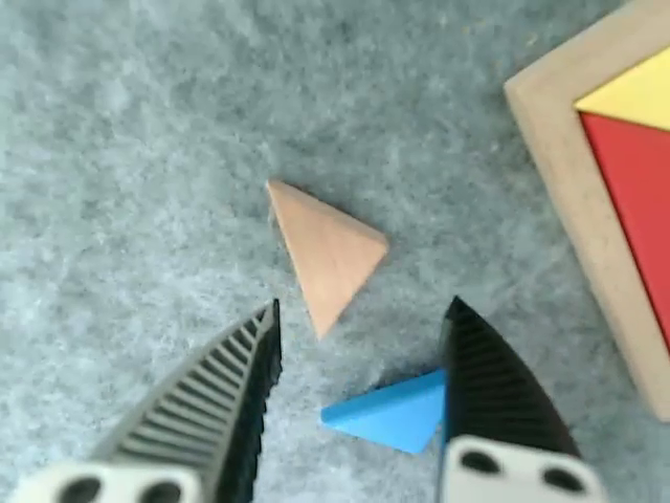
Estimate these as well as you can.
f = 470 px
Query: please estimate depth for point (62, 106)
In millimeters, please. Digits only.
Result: 109
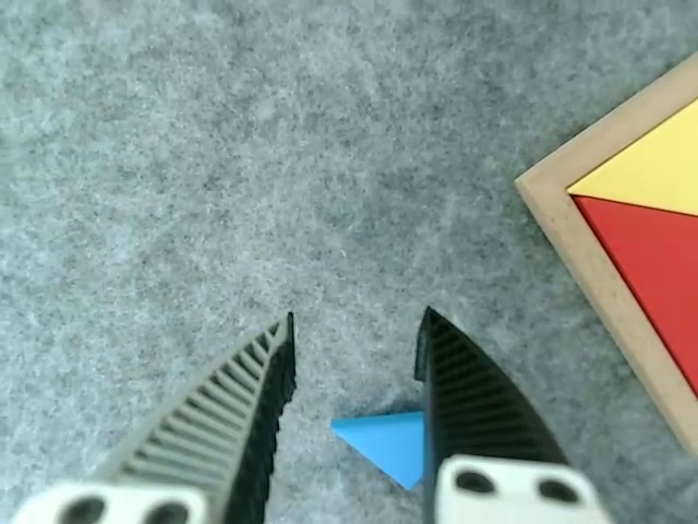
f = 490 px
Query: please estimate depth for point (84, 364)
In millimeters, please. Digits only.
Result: 166
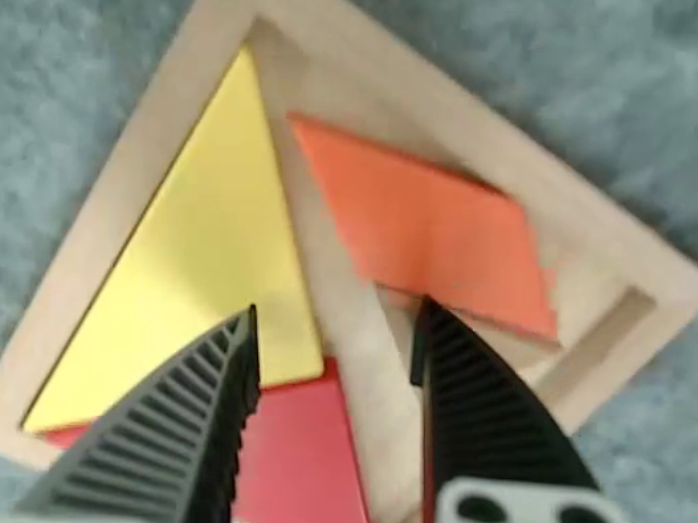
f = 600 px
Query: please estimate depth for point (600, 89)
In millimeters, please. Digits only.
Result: 118
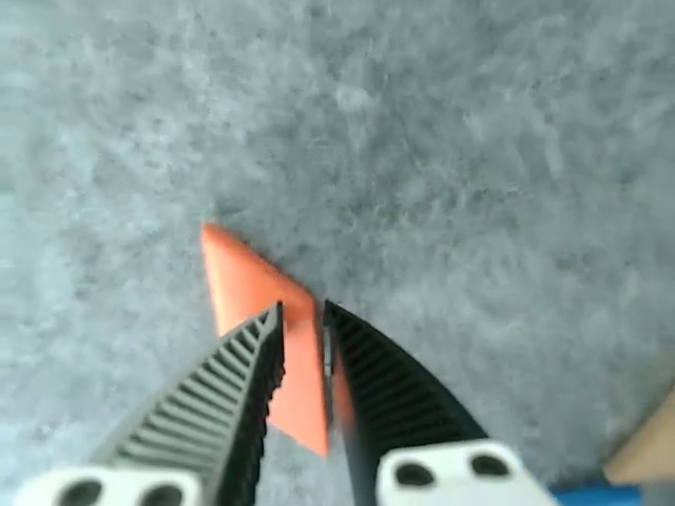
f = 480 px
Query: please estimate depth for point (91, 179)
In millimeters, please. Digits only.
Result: 120
